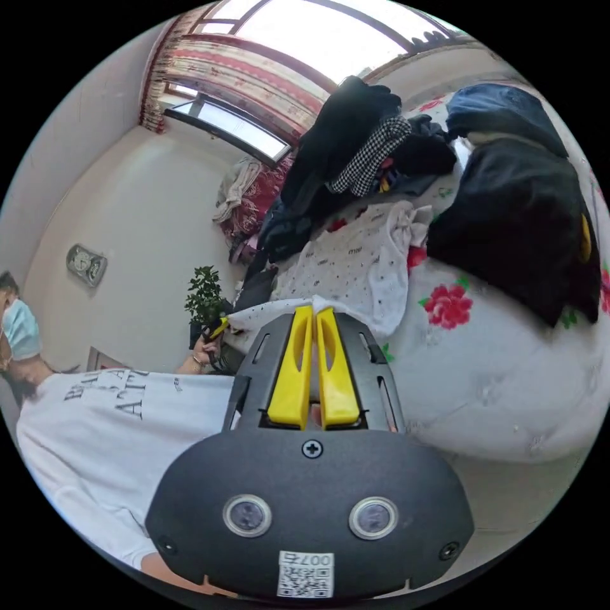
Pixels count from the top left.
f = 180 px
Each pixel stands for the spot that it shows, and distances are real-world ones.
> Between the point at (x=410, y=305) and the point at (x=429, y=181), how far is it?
16 in
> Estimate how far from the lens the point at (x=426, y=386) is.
9 in
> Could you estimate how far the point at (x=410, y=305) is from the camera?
12 in
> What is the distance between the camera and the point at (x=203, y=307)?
44 in
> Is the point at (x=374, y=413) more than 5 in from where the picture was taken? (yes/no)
no
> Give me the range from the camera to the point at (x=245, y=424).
2 in
